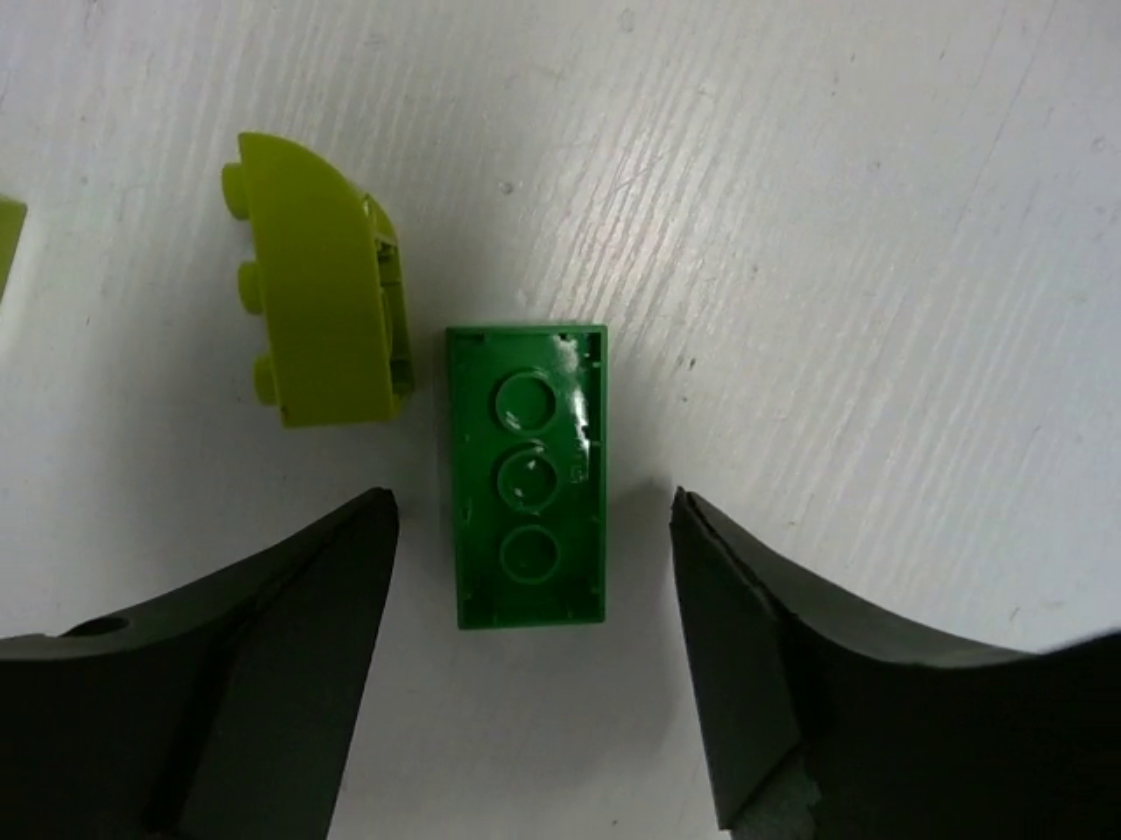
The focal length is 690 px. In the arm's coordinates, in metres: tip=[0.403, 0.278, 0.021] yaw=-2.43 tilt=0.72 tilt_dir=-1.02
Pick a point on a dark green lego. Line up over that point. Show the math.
Dark green lego: pixel (528, 385)
Going straight down, the gripper lands at: (532, 506)
Error right in the picture ≈ -0.002 m
Error up in the picture ≈ 0.027 m
Picture right, in the arm's axes = (cos(yaw), sin(yaw)) = (cos(-2.43), sin(-2.43)) = (-0.757, -0.653)
Picture up, in the arm's axes = (-sin(yaw), cos(yaw)) = (0.653, -0.757)
Move = error right × picture right + error up × picture up = -0.002 × (-0.757, -0.653) + 0.027 × (0.653, -0.757) = (0.019, -0.019) m
Goal = tip + move = (0.403, 0.278) + (0.019, -0.019) = (0.422, 0.259) m
Length of the move = √(0.019² + (-0.019)²) = 0.027 m
Lined up to begin with (within 0.02 m)? 0.027 ≥ 0.02, so no
